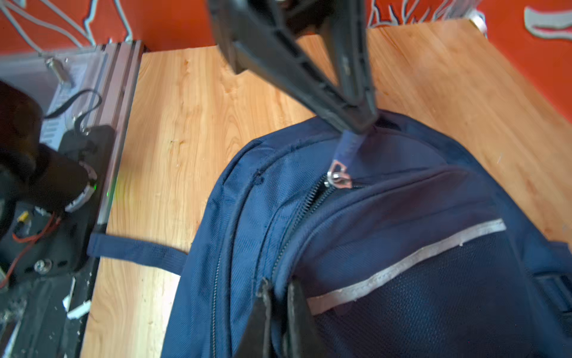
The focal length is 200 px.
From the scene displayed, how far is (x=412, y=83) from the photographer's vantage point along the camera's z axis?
36.4 cm

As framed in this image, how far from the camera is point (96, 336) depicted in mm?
209

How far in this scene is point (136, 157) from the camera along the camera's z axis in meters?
0.300

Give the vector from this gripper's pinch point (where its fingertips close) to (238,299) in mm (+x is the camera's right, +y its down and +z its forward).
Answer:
(-25, 24, 32)

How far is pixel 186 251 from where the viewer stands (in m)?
0.243

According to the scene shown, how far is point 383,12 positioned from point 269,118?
0.395 metres

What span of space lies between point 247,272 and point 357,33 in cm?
14.0

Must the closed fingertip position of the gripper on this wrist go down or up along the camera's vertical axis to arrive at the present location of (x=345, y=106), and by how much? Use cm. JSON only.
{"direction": "up", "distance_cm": 8.2}

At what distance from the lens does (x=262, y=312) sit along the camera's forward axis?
7.1 cm

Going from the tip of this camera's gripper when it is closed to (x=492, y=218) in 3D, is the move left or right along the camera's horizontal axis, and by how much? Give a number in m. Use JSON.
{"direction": "right", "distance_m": 0.189}

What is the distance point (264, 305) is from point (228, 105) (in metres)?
0.320

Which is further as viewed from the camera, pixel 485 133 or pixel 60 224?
pixel 485 133

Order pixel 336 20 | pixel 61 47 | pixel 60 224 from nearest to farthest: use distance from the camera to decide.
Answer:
pixel 336 20
pixel 60 224
pixel 61 47

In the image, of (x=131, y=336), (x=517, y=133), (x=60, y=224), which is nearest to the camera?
(x=131, y=336)

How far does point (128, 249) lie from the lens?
24.3cm

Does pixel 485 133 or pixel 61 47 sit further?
pixel 61 47

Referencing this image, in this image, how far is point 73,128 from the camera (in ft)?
1.044

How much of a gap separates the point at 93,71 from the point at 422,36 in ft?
2.171

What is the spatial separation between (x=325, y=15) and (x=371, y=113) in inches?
2.19

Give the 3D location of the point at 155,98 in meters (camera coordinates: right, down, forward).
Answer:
(-0.217, -0.121, 0.350)

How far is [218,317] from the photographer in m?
0.126

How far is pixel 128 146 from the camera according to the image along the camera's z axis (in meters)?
0.308

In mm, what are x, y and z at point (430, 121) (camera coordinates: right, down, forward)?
(247, -79, 327)

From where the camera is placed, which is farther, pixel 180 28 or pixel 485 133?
pixel 180 28

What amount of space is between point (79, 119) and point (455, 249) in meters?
0.496

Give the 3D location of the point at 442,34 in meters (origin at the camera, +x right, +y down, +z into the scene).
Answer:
(0.348, -0.277, 0.427)

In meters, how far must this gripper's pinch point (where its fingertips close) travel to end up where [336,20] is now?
0.127
